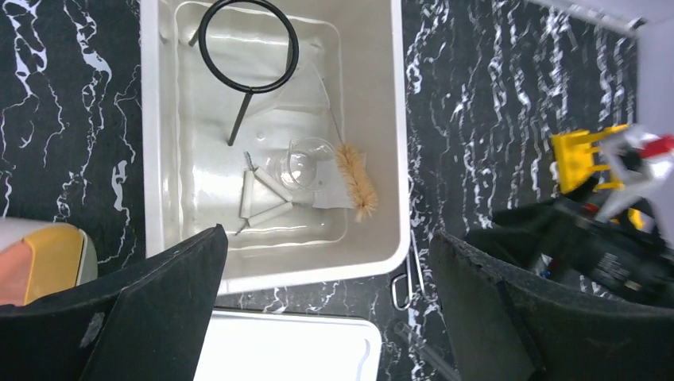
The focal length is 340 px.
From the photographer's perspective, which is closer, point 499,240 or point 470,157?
point 499,240

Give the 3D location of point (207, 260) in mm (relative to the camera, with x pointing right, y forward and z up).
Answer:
(-46, 127, -25)

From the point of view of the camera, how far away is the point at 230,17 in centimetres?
37.9

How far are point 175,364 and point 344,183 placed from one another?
0.254 m

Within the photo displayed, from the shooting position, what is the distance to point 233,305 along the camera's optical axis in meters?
0.394

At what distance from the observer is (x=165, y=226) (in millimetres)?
245

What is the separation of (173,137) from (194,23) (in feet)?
0.457

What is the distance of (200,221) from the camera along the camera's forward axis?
379mm

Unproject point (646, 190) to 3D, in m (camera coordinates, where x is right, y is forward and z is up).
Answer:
(0.248, 0.267, 0.002)

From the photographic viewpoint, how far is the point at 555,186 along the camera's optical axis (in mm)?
593

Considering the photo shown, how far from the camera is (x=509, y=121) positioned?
0.557 m

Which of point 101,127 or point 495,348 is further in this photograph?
point 101,127

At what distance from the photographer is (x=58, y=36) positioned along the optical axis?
0.339 metres

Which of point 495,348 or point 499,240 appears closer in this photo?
point 495,348

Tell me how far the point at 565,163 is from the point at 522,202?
0.372 ft

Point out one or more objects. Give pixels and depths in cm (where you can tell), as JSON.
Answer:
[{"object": "bin", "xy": [373, 119], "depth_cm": 34.3}, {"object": "white triangle", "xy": [262, 202], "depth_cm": 40.7}, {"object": "black ring", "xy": [247, 44]}, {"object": "clear glass beaker", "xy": [305, 163]}, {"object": "bristle brush", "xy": [353, 178], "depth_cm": 33.6}]

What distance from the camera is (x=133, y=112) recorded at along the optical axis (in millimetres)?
361

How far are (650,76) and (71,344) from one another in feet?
3.227
